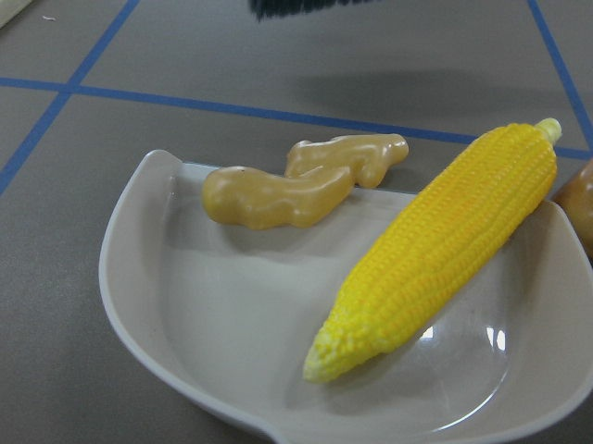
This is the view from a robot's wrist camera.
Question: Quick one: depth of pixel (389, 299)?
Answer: 7.5 inches.

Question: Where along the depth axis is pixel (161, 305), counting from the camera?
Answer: 8.7 inches.

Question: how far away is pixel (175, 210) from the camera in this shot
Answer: 10.2 inches.

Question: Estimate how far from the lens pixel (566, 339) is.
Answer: 7.9 inches.

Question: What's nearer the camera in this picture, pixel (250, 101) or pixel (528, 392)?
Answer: Pixel (528, 392).

